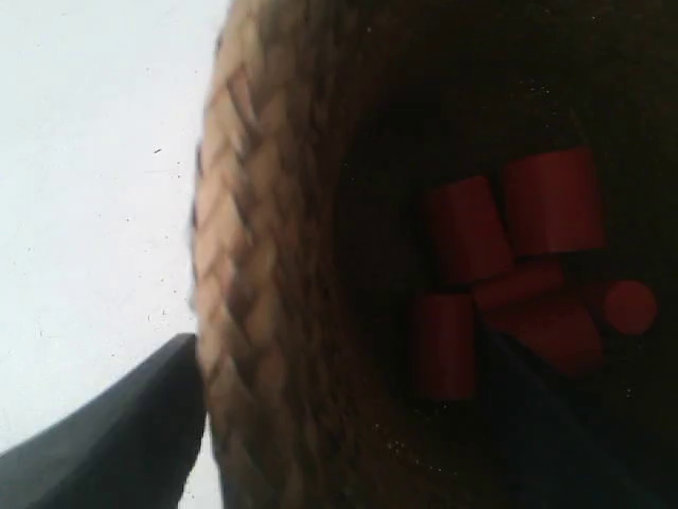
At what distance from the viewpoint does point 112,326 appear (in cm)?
31.3

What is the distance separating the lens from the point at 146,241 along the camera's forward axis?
12.67 inches

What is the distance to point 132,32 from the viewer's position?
13.38 inches

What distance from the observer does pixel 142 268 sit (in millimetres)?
319

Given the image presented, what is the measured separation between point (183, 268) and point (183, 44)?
147 millimetres

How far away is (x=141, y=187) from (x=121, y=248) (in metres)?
0.040

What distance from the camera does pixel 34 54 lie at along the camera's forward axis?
1.085 ft

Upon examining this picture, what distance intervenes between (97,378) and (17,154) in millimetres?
144

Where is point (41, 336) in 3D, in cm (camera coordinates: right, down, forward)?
(-17.3, 6.2, 30.8)

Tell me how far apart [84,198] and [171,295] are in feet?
0.260

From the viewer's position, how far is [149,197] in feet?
1.069

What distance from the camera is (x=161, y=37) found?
1.121 feet

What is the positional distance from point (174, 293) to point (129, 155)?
91 mm

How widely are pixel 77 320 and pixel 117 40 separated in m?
0.177

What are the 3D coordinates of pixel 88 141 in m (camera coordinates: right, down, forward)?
(-0.154, -0.055, 0.327)

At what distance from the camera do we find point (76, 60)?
13.11 inches

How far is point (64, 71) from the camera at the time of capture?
1.087 ft

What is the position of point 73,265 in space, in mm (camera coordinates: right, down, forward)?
(-158, 21, 315)
